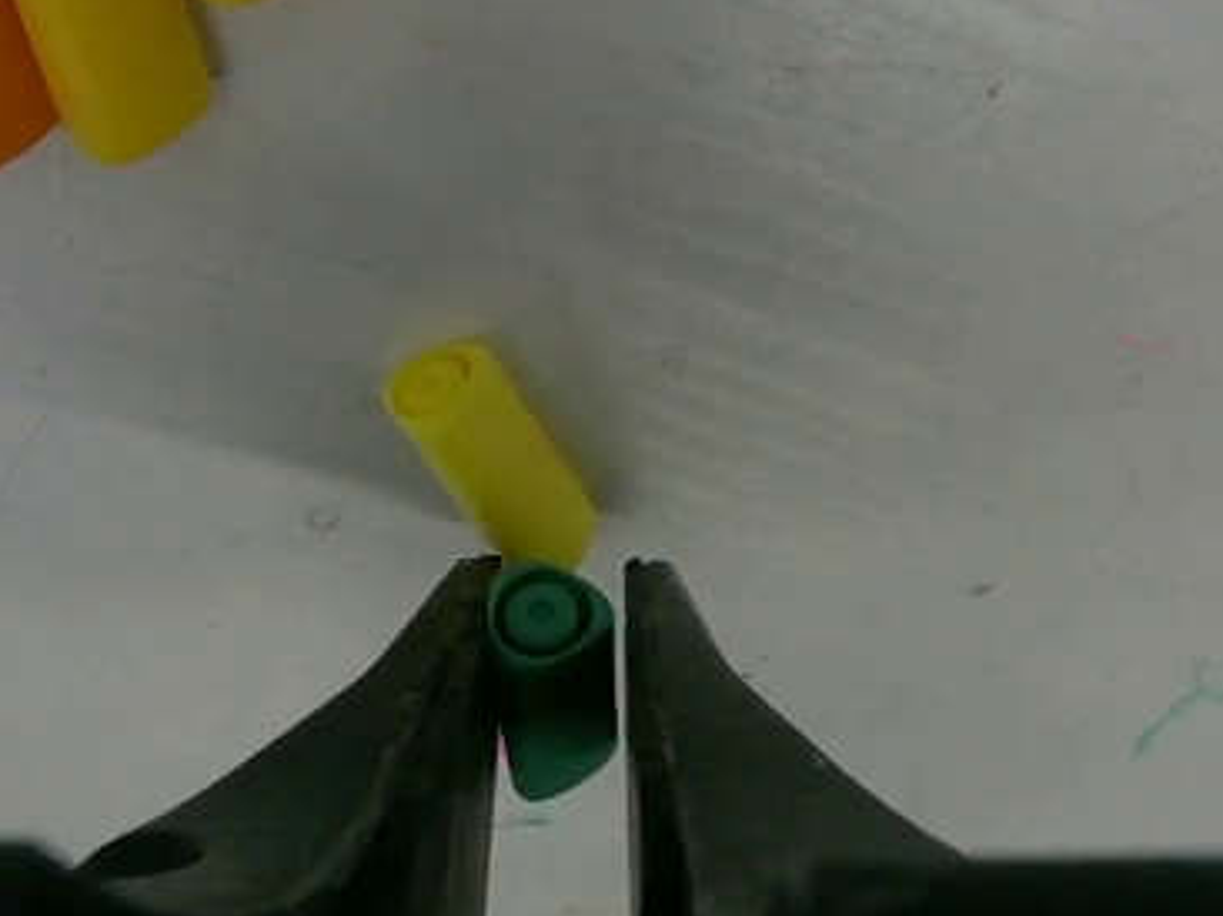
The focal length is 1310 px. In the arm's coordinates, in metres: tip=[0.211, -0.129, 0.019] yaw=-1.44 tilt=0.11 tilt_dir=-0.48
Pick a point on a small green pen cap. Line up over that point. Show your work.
Small green pen cap: pixel (549, 626)
Spot straight below the gripper: (584, 586)
Gap right in the picture: about -0.004 m
Gap up in the picture: about 0.012 m, ignoring height (the point only appears below the landing spot because of the viewpoint)
Picture right, in the arm's axes = (cos(yaw), sin(yaw)) = (cos(-1.44), sin(-1.44)) = (0.130, -0.991)
Picture up, in the arm's axes = (-sin(yaw), cos(yaw)) = (0.991, 0.130)
Move = gap right * picture right + gap up * picture up = -0.004 * (0.130, -0.991) + 0.012 * (0.991, 0.130) = (0.011, 0.006) m
Target = tip + move = (0.211, -0.129) + (0.011, 0.006) = (0.222, -0.123) m
Length of the move = sqrt(0.011^2 + 0.006^2) = 0.013 m
Lined up before the move (within 0.02 m)? 0.013 < 0.02, so yes
